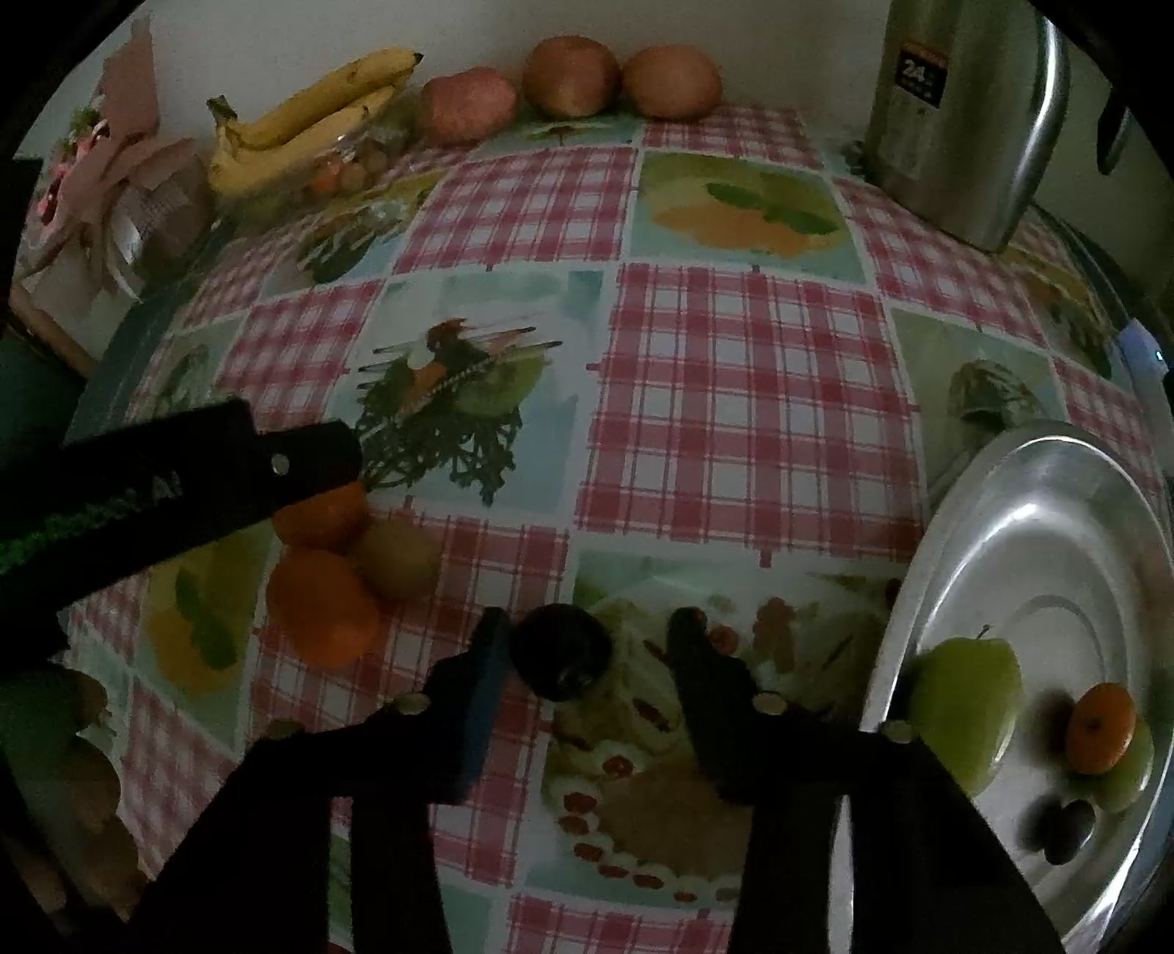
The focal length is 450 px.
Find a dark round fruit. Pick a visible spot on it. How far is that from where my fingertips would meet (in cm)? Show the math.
Where the fingertips would meet: at (588, 628), depth ≈ 12.9 cm
Dark round fruit: at (560, 650), depth ≈ 11.3 cm
Forward = object depth − fingertip depth = 11.3 − 12.9 = -1.6 cm
Right of the fingertips ≈ -0.8 cm
Down from the fingertips ≈ 0.1 cm
Total distance = √(forward² + right² + down²) = √((-1.6)² + (-0.8)² + 0.1²) = 1.8 cm
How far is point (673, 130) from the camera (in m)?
0.23
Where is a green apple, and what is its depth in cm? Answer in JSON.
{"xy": [947, 684], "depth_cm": 8.5}
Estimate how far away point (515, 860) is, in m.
0.11
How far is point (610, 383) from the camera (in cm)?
16.0
